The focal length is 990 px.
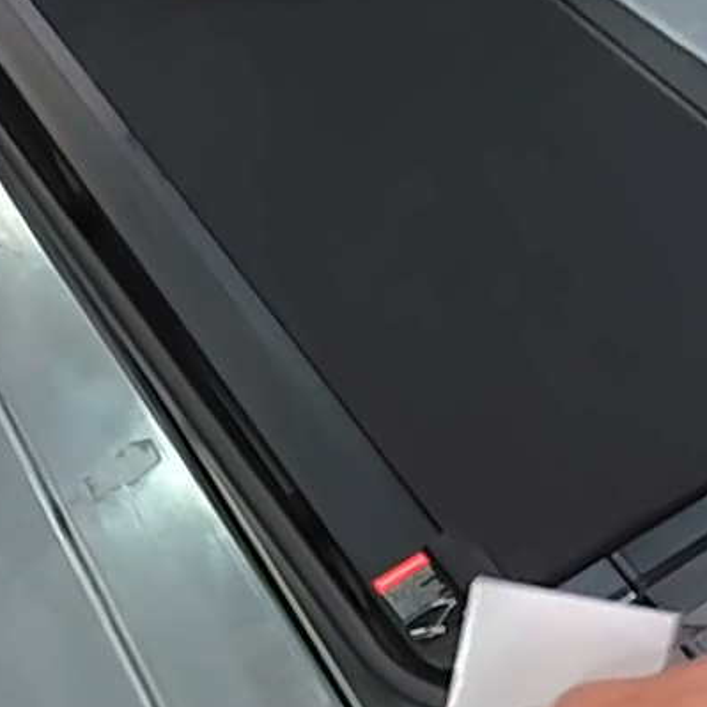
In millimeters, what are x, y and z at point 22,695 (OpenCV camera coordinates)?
(-205, 213, 598)

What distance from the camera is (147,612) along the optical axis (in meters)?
0.623

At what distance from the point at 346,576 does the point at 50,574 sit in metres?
0.211

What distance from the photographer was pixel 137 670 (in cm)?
59.9

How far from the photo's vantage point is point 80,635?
62.0 cm

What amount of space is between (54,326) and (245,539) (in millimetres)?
263

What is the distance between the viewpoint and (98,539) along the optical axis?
667mm

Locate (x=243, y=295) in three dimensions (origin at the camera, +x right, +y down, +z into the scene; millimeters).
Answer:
(-77, -36, 724)

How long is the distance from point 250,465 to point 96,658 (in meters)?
0.155

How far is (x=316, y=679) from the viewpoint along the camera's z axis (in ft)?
1.950

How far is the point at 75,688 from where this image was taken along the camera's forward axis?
59.6 cm

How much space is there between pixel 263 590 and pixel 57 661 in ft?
0.443

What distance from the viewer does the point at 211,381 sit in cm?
67.6

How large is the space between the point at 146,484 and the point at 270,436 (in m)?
0.114

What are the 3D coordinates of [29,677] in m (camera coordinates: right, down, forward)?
(-0.203, 0.205, 0.606)

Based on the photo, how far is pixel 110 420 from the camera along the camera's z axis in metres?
0.738

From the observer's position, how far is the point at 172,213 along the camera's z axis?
2.547 ft
